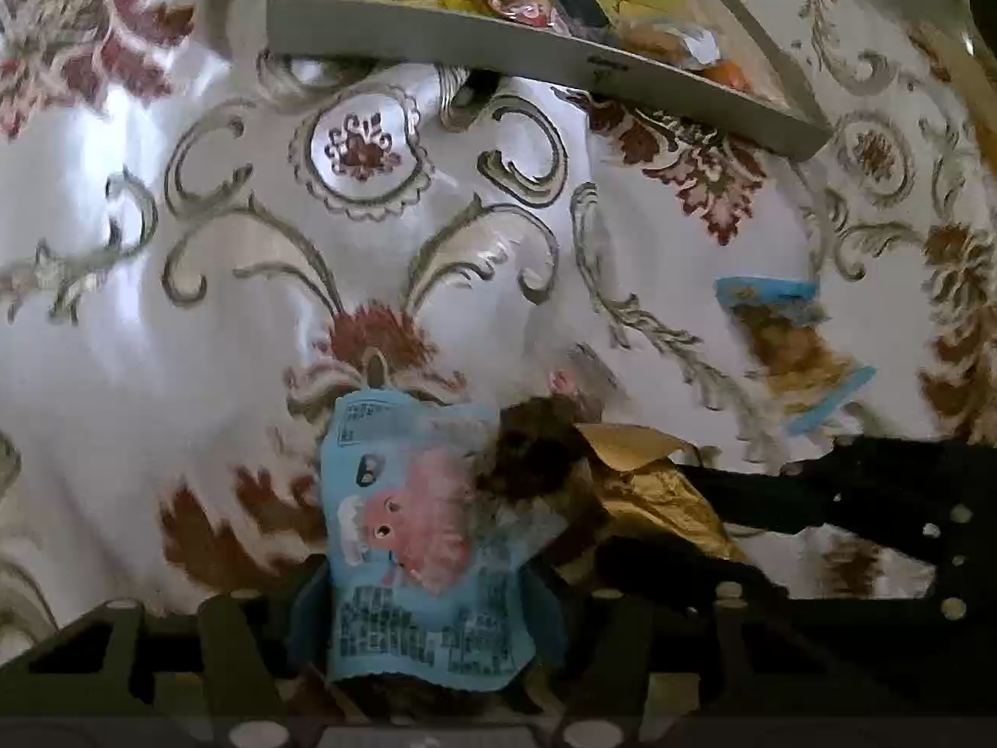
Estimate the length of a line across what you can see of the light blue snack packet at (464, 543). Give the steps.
Real size ≈ 5.7 cm
Edges: (328, 533), (539, 549)
Apparent size = √((539 - 328)² + (549 - 533)²) = 212 px
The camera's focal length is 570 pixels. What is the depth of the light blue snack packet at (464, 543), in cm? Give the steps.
Depth = focal length × real size / apparent size = 570 × 5.7 / 212 = 15.3 cm
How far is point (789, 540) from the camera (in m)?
0.206
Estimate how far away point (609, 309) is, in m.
0.244
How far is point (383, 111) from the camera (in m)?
0.227
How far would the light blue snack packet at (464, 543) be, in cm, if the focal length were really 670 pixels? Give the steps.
Depth = focal length × real size / apparent size = 670 × 5.7 / 212 = 18.0 cm
